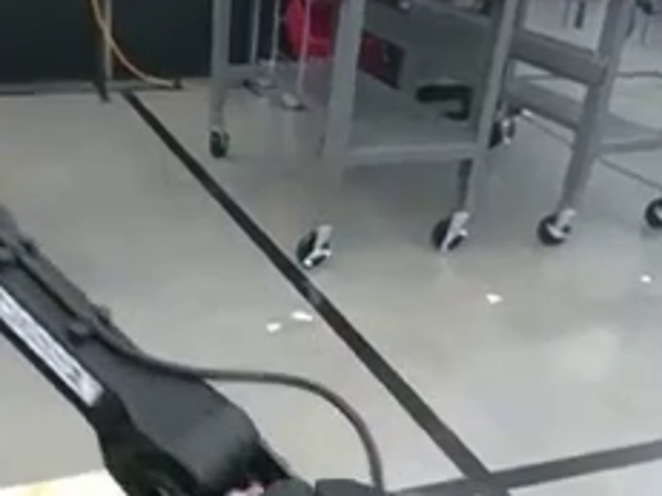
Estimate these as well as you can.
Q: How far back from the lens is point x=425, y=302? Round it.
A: 3.2 m.
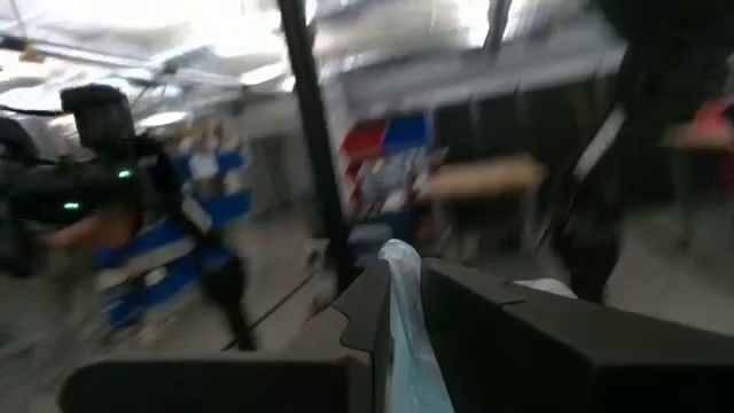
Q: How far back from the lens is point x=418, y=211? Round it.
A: 2.7 m.
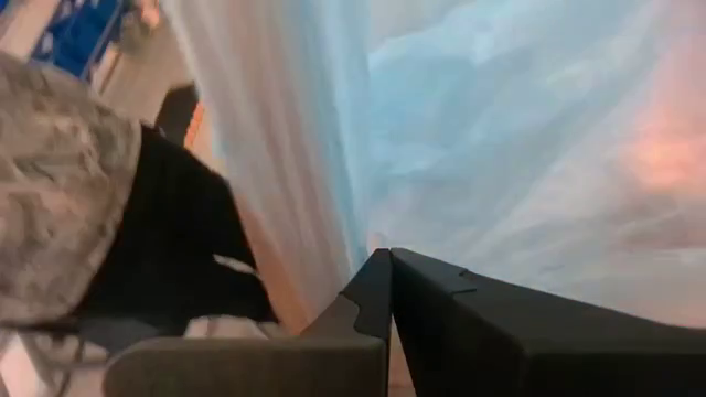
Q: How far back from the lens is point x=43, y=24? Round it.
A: 2.4 m.
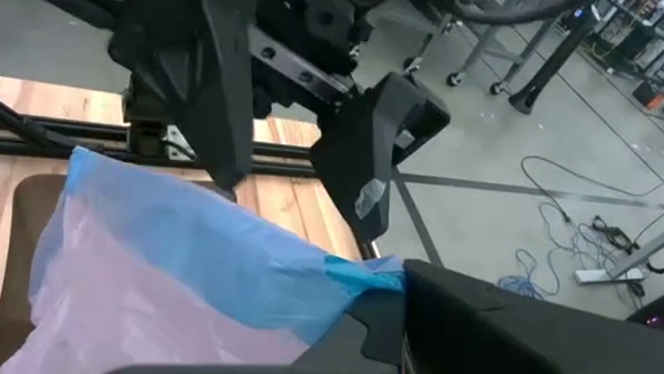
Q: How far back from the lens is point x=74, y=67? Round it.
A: 2.0 m.
